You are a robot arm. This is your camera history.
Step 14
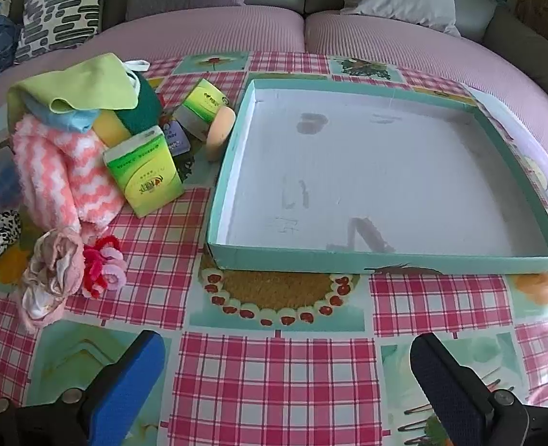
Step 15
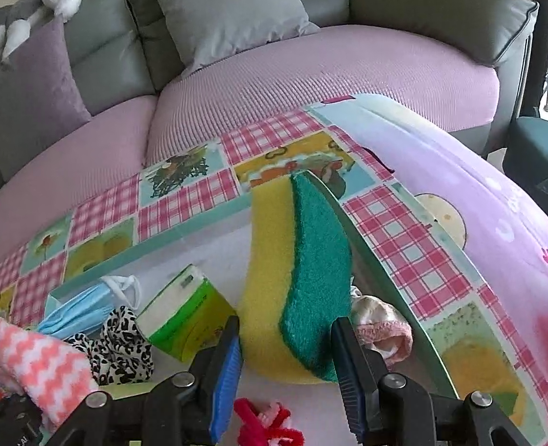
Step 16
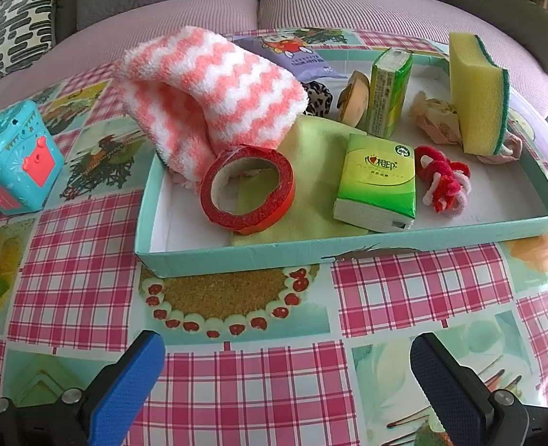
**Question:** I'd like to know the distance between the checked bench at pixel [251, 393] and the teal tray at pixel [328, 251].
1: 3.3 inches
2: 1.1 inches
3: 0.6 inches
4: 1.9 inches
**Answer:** 1

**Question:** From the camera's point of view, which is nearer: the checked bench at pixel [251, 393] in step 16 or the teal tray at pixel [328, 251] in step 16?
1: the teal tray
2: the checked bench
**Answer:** 2

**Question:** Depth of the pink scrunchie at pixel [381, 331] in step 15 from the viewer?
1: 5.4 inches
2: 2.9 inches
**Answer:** 1

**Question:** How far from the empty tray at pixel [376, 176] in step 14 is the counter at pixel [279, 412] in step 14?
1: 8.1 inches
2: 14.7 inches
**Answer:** 1

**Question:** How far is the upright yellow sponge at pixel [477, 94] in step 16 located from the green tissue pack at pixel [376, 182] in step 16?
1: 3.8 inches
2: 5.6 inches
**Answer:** 1

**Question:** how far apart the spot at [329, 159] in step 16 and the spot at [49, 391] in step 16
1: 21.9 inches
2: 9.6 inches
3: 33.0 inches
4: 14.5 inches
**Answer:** 2

